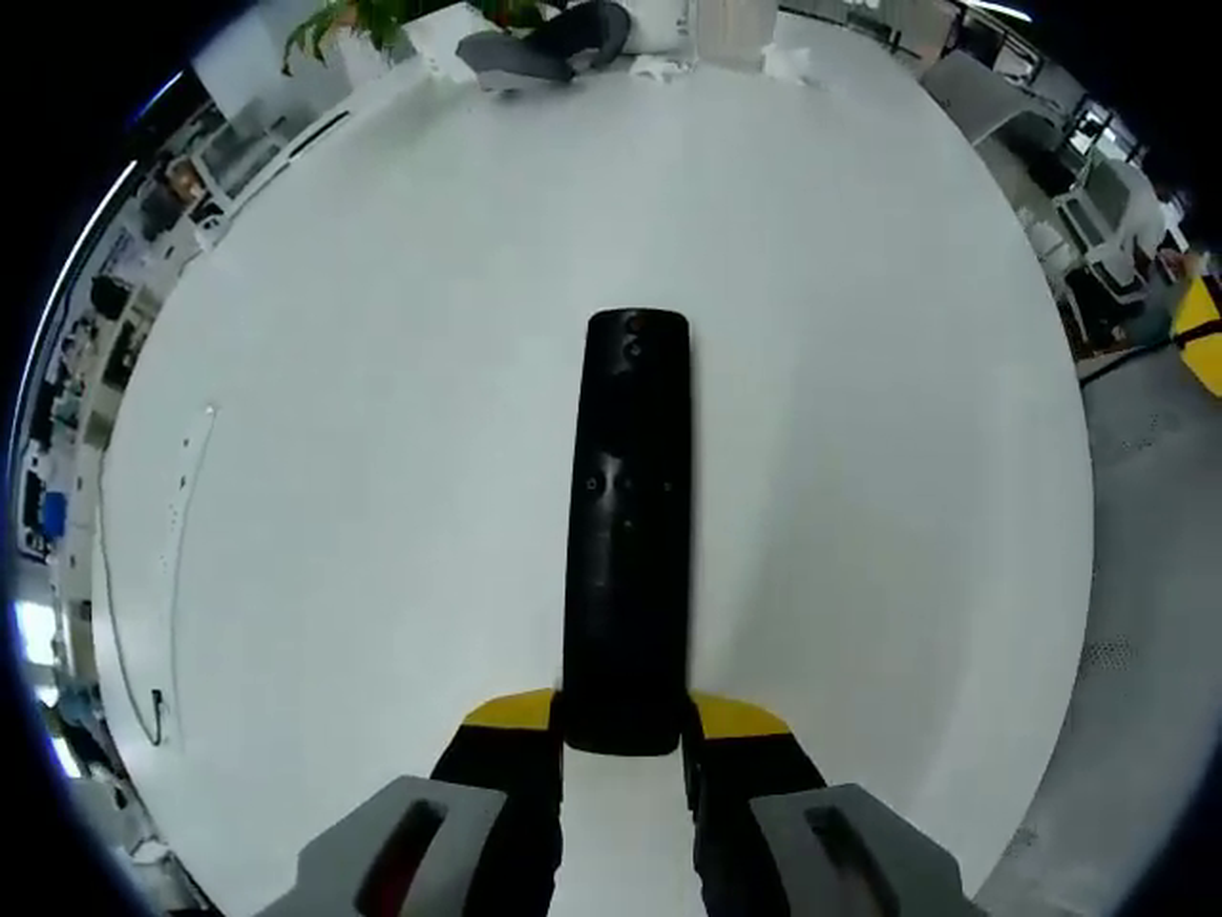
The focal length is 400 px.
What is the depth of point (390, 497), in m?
0.14
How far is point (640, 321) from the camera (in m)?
0.12
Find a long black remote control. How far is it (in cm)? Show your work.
Location: (631, 505)
Edge pixels: (570, 532), (690, 533)
Apparent size = sqrt((690 - 570)^2 + (533 - 532)^2) = 120 px
Physical size: about 3.5 cm
Depth = focal length * physical size / apparent size = 400 * 3.5 / 120 = 11.7 cm
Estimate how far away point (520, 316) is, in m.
0.16
